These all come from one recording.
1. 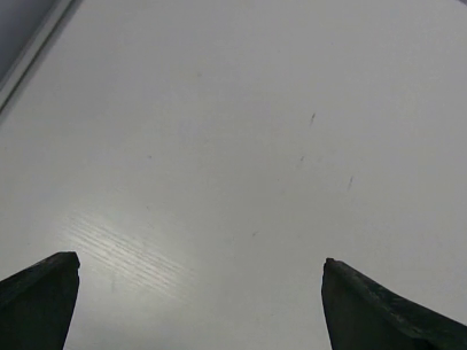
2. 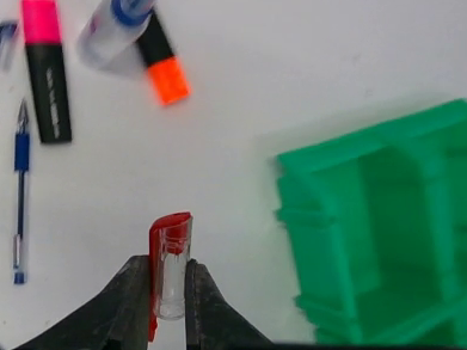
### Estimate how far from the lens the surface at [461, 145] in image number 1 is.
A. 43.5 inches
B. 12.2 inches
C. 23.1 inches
C.

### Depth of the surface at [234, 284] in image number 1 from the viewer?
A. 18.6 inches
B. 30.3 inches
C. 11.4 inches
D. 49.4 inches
A.

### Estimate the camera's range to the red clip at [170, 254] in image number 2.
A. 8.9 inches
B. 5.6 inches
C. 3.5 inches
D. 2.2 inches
B.

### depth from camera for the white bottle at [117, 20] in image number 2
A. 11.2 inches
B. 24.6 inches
A.

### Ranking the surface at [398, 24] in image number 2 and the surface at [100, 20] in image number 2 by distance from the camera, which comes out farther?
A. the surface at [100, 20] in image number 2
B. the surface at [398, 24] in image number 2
B.

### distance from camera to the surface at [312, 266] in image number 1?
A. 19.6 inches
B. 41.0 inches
A.

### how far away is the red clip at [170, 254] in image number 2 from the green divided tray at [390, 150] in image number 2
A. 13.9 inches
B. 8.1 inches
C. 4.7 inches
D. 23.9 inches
A.

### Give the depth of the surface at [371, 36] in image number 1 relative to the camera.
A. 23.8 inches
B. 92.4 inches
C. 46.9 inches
A.

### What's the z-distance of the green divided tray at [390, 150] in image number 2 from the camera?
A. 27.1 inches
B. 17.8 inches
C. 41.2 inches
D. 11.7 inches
B.

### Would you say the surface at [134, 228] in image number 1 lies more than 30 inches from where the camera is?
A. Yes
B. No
B.

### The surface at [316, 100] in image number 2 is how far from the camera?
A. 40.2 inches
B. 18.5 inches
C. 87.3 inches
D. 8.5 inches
B.

